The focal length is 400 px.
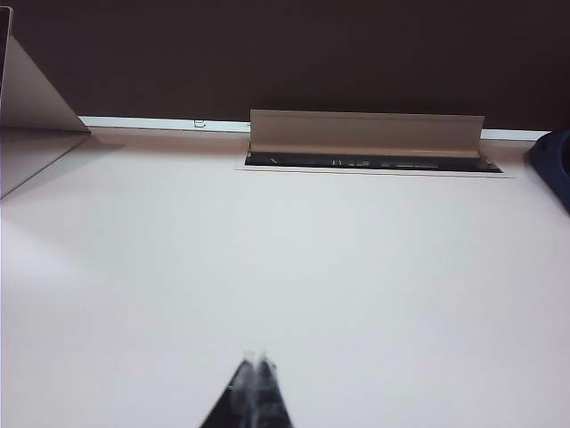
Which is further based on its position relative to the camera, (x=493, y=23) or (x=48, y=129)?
(x=48, y=129)

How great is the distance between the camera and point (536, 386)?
27.3cm

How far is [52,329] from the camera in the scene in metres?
0.304

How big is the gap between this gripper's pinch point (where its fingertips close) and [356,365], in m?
0.192

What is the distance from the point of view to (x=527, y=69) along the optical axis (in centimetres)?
59.6

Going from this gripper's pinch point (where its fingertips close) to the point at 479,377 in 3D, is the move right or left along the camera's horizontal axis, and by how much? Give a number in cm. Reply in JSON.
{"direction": "right", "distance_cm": 13.8}

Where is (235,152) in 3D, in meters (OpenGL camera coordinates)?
(-0.083, 0.091, -0.605)

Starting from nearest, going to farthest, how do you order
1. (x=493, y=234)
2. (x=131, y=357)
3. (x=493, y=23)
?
(x=131, y=357) < (x=493, y=234) < (x=493, y=23)

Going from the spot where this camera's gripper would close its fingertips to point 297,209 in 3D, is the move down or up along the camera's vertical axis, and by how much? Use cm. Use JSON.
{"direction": "up", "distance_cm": 5.0}

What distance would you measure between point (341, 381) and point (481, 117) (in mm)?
498

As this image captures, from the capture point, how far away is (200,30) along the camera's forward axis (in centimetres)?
58.9

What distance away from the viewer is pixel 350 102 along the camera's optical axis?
64.3cm

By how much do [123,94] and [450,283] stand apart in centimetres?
56.3

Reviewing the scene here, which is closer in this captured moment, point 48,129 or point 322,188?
point 322,188

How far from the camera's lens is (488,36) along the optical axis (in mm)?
572

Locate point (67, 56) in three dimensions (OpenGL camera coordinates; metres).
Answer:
(-0.340, 0.239, -0.619)

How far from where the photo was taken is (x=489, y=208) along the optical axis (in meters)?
0.475

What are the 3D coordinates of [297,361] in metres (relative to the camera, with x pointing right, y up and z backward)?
(0.005, -0.104, -0.285)

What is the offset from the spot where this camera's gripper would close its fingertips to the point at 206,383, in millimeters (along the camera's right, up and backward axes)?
(-46, -67, -157)

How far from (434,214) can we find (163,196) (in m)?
0.317

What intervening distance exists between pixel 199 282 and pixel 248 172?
227 mm

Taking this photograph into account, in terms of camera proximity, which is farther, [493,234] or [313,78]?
[313,78]

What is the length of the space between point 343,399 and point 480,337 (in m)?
0.123

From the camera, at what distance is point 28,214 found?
443 mm

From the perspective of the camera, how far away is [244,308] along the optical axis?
32.8cm

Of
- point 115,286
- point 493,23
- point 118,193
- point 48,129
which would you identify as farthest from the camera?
point 48,129

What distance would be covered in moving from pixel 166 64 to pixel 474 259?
51.0cm
